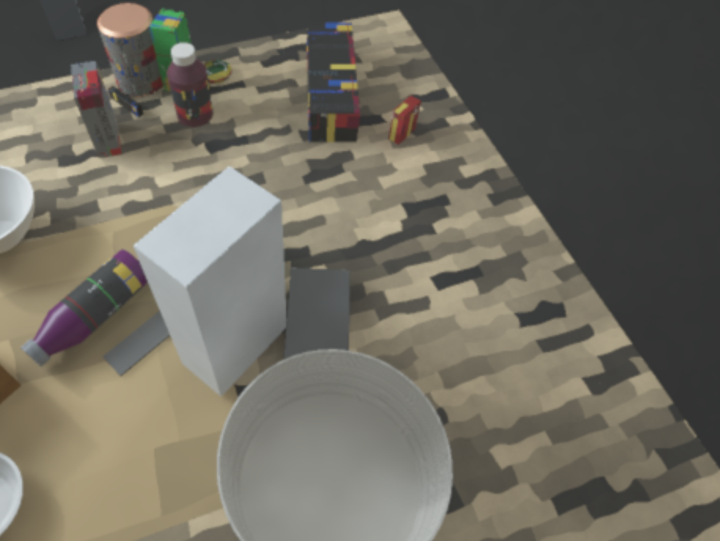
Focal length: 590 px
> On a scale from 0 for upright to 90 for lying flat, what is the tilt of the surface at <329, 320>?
Approx. 90°.
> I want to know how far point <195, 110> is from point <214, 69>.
Approx. 126 millimeters.
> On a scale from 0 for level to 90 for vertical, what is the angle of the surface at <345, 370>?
Approx. 85°.
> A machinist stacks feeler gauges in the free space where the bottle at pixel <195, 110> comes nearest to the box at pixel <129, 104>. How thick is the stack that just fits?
Approx. 48 millimeters.
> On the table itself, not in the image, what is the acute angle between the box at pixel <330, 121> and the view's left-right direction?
Approx. 86°.
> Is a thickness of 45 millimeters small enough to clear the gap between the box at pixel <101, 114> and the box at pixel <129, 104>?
No.
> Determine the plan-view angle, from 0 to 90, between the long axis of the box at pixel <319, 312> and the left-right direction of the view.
Approx. 90°.
